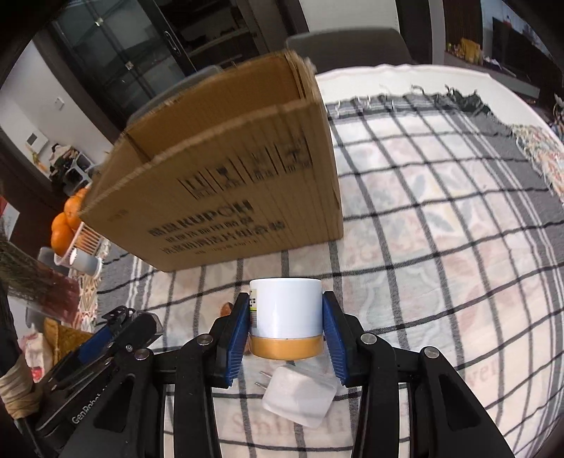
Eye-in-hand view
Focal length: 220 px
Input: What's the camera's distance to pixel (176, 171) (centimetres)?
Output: 11.4 centimeters.
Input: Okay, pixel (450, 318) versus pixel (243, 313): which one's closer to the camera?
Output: Pixel (243, 313).
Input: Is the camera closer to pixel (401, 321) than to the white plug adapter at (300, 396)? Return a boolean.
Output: False
